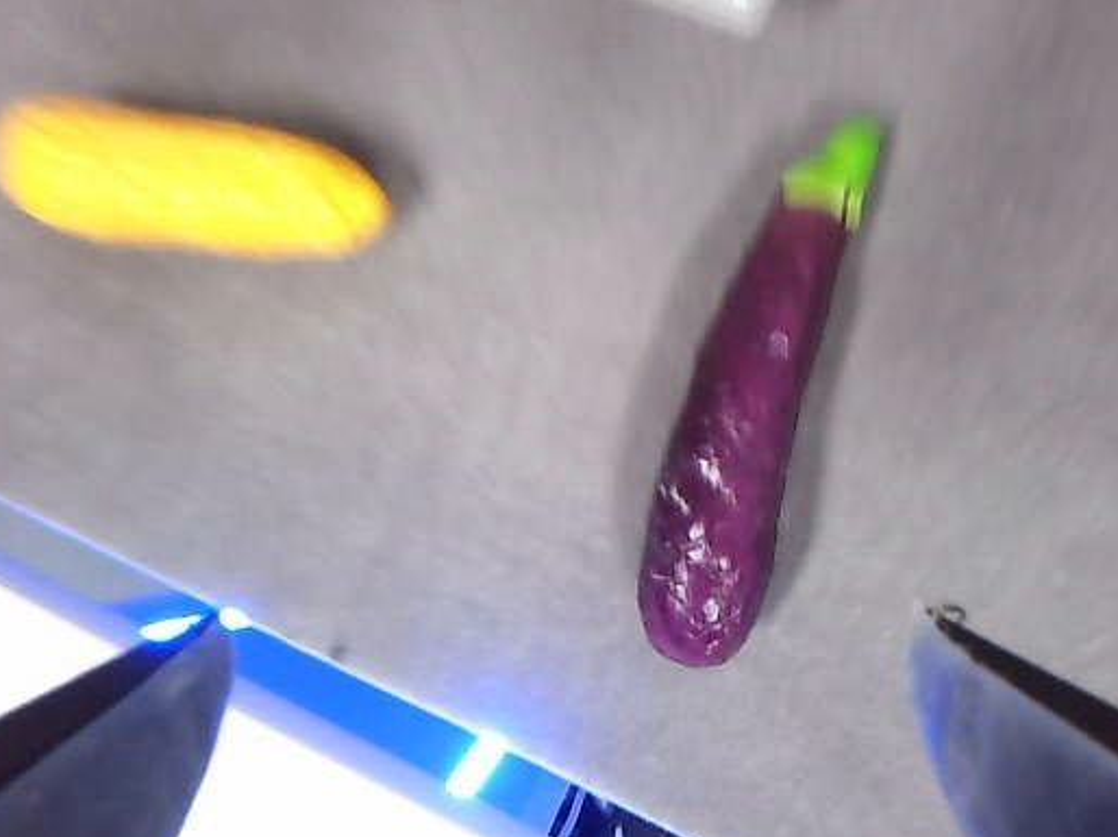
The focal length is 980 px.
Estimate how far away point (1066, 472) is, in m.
0.298
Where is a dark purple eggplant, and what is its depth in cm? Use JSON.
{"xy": [738, 435], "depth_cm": 28.9}
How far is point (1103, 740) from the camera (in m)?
0.079
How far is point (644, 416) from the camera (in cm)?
32.6
